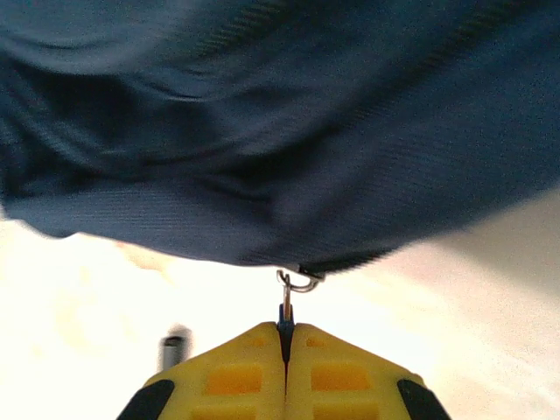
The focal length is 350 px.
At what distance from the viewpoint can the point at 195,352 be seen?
0.581 feet

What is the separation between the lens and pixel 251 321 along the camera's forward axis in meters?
0.160

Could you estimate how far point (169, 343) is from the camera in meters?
0.176

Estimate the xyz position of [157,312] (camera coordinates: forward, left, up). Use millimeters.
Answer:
(184, 66, -53)

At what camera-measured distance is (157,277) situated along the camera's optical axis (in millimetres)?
180

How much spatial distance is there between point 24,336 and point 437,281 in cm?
27.3

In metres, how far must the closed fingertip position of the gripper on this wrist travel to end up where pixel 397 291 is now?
0.058

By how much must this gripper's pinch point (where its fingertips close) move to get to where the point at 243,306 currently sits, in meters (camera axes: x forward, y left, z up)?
(0.067, 0.018, -0.008)

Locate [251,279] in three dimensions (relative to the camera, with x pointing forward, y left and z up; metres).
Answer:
(0.156, 0.013, -0.030)

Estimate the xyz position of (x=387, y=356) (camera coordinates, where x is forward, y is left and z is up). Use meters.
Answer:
(0.136, -0.042, -0.057)

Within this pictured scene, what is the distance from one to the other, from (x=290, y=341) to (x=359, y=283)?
0.207 ft

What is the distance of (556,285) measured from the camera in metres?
0.110

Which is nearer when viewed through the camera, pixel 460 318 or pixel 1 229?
pixel 460 318

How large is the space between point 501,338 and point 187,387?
0.110 meters

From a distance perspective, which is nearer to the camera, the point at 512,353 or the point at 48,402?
the point at 512,353

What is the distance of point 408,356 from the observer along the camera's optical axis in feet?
0.434

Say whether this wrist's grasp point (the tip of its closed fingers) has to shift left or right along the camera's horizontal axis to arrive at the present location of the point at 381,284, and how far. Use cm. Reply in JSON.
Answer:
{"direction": "right", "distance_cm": 3.9}

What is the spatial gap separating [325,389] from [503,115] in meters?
0.082

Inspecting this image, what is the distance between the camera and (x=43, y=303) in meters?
0.226

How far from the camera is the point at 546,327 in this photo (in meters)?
0.112

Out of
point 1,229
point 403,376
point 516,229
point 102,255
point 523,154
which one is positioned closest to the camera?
point 403,376

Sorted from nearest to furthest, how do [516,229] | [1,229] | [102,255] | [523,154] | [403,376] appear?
[403,376] → [523,154] → [516,229] → [102,255] → [1,229]

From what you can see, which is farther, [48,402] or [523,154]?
[48,402]

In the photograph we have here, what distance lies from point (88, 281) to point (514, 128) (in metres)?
0.218

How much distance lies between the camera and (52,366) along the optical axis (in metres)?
0.232

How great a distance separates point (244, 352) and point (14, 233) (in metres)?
0.229

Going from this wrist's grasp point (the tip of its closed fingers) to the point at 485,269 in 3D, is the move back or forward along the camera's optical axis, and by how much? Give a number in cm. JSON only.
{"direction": "forward", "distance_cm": 2.4}
